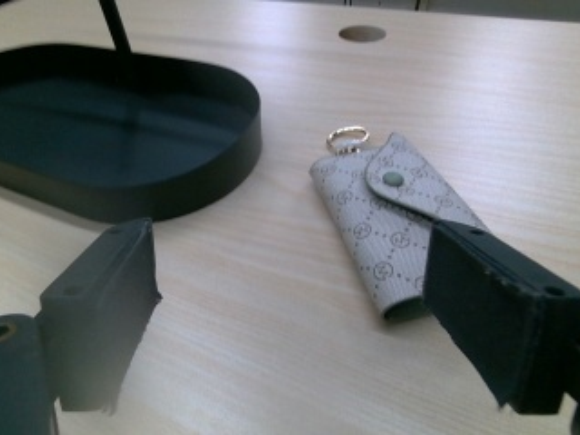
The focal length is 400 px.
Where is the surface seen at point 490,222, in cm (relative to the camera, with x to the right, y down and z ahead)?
(10.9, 0.2, 22.6)

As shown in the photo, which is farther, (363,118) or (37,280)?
(363,118)

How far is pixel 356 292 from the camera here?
0.192 metres

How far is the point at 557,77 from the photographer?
0.340 m

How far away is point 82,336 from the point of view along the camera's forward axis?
64 mm

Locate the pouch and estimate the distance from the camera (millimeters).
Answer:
(388, 218), 196 millimeters

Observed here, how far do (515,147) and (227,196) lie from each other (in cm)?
19.2

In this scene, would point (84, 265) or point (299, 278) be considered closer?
point (84, 265)

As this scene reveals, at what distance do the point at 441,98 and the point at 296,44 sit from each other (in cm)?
16.3

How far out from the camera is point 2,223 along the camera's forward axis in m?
0.225

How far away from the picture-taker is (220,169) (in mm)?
226

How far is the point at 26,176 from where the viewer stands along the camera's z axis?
0.730 feet

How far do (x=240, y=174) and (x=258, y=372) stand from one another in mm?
123

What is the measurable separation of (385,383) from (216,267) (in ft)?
0.313

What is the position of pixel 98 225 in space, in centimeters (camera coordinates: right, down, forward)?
(-11.3, 0.5, 22.4)

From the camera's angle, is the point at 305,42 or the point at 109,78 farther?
the point at 305,42

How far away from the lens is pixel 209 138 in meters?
0.280

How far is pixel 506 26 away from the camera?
0.418 metres
